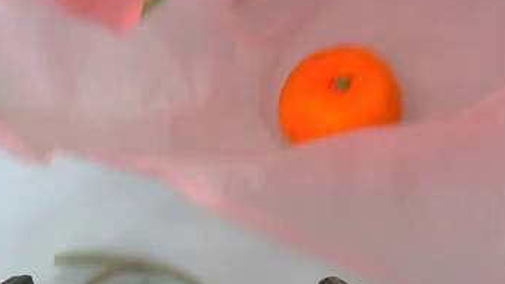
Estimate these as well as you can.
Operator: To bring the plastic bag located at 121,15 over to the orange ball, does the robot need to move it down or up in the image?
Robot: down
Operator: left or right: which way must the orange ball shift to be centred horizontally in the frame?
Robot: left
Operator: Which is it in the photo: is the plastic bag located at 121,15 to the left or to the right of the orange ball?
Robot: left
Operator: With the gripper camera view in mind, would the orange ball be wider than 15 cm? Write 1 for yes and 0 for no.
Robot: 0
